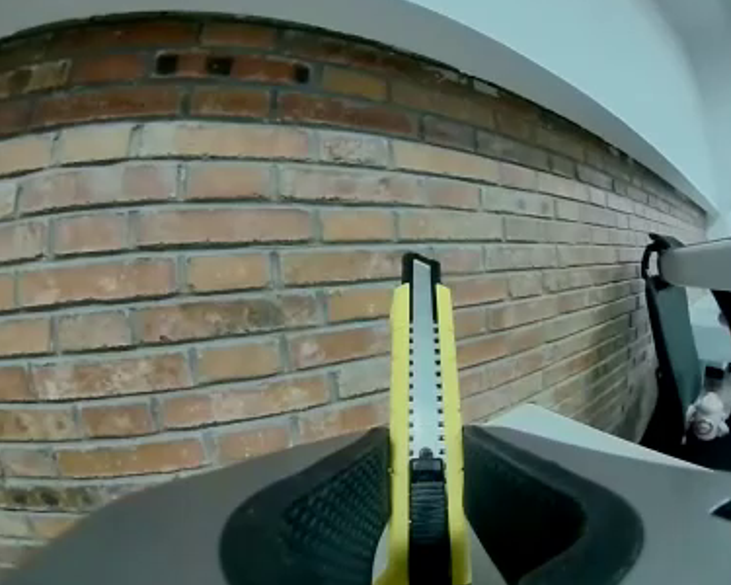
600 mm — is the spot at pixel (303,116) closer than that to the camera? Yep.
The spot at pixel (620,250) — depth? Its depth is about 703 mm.
What's the distance to the spot at pixel (427,252) from the camera position? About 463 mm from the camera.
Distance of the spot at pixel (246,400) from the lens? That's 378 mm.
Could you work out the distance between the spot at pixel (303,116) and the spot at pixel (258,90)? About 72 mm, straight-line.
